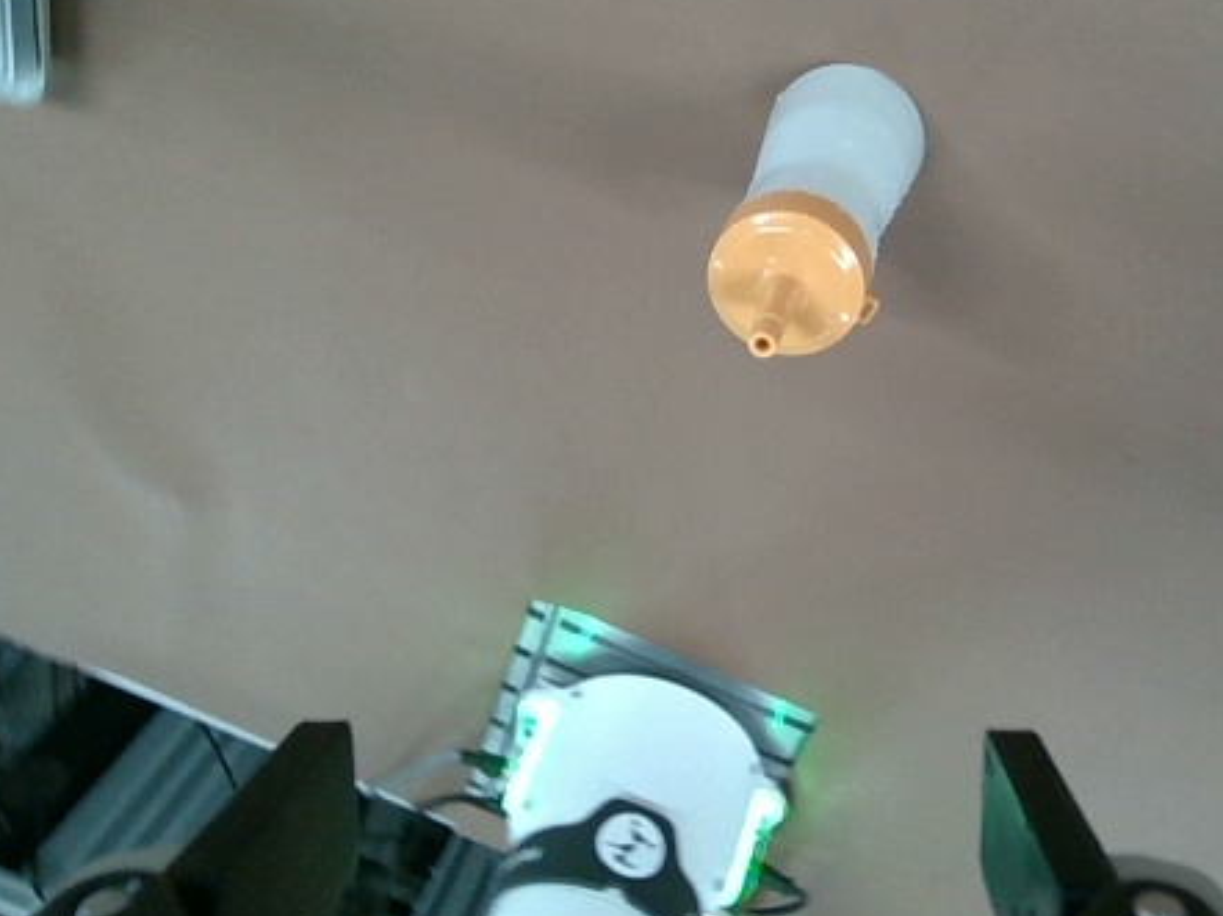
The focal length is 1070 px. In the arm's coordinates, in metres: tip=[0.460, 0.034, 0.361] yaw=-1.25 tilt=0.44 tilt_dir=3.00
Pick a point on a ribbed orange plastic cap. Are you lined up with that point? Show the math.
Ribbed orange plastic cap: pixel (787, 280)
Going straight down, the gripper lands at: (841, 231)
Gap right in the image ≈ -0.016 m
Gap up in the image ≈ -0.014 m
Image right, in the arm's axes = (cos(yaw), sin(yaw)) = (cos(-1.25), sin(-1.25)) = (0.315, -0.949)
Image up, in the arm's axes = (-sin(yaw), cos(yaw)) = (0.949, 0.315)
Move = gap right · image right + gap up · image up = -0.016 · (0.315, -0.949) + (-0.014) · (0.949, 0.315) = (-0.018, 0.011) m
Target = tip + move = (0.460, 0.034) + (-0.018, 0.011) = (0.442, 0.045) m
Distance to move = √((-0.018)² + 0.011²) = 0.021 m
Lined up (within 0.02 m)? 0.021 ≥ 0.02, so no
